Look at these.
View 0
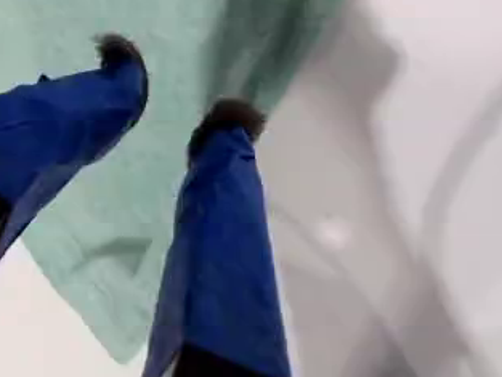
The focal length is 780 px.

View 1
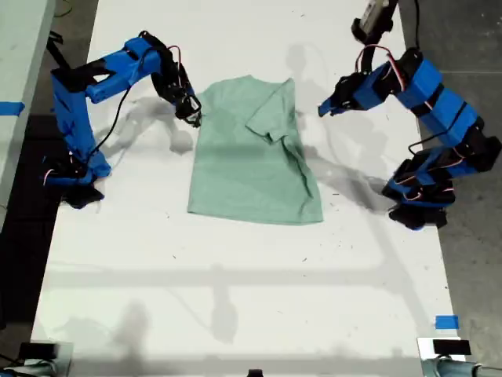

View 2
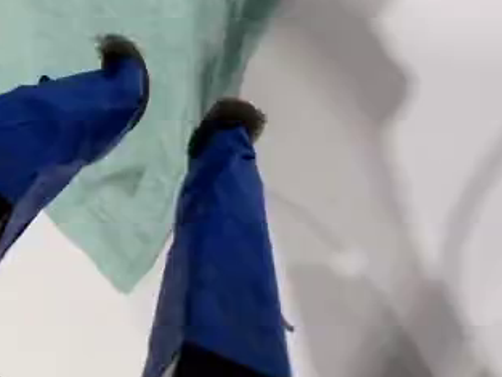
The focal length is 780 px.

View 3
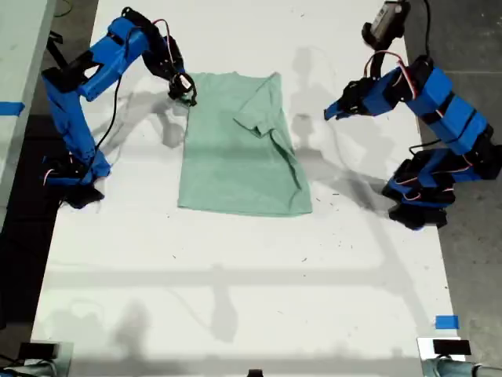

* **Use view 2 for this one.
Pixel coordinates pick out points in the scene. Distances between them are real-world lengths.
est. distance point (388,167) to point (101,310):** 15 centimetres.
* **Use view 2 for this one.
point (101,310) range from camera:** 35 centimetres.
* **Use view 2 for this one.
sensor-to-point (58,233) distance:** 35 centimetres.
